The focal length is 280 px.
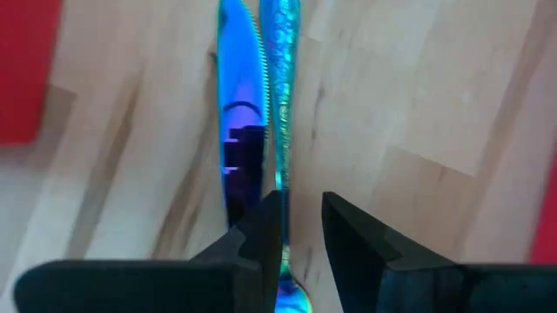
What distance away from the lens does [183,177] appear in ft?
0.38

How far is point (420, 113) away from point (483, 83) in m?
0.03

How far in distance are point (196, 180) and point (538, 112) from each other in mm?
153

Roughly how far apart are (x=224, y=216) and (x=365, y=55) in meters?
0.09

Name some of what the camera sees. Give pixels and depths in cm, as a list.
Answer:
- serrated knife (237, 123): 11.1 cm
- slim handle (283, 177): 11.6 cm

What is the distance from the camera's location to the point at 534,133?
0.413ft

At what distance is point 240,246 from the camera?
64 millimetres

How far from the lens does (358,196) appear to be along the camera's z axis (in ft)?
0.40

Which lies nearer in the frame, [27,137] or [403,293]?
[403,293]

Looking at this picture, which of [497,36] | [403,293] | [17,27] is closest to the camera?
[403,293]

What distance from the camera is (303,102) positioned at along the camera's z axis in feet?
0.39

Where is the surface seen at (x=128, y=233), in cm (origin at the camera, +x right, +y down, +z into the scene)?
(-6.1, 3.2, 11.5)

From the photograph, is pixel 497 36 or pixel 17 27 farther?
pixel 497 36

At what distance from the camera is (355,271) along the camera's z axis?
7.3cm

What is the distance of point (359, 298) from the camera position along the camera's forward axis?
0.233 ft

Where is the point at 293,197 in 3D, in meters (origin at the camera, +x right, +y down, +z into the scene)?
(0.007, 0.018, 0.119)

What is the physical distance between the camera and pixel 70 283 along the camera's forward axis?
3.4 cm

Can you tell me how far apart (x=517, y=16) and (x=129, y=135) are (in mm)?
176
